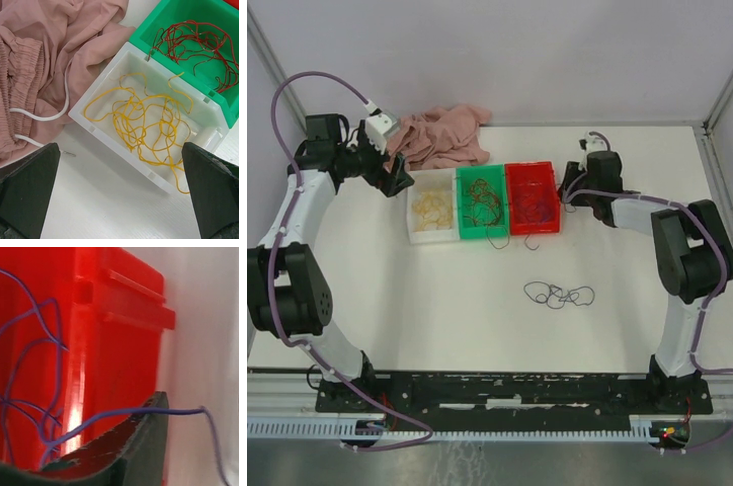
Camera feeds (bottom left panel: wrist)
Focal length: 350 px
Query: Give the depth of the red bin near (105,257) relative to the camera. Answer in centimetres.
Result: About 13.0 centimetres
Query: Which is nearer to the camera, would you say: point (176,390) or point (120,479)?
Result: Point (120,479)
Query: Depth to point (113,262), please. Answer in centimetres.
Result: About 13.6 centimetres
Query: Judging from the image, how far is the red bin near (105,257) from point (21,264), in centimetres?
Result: About 7.5 centimetres
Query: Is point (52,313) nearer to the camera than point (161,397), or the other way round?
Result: Point (161,397)
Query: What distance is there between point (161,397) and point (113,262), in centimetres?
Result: About 5.4 centimetres
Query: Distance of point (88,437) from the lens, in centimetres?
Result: About 13.1 centimetres
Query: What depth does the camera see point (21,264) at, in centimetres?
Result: About 19.0 centimetres
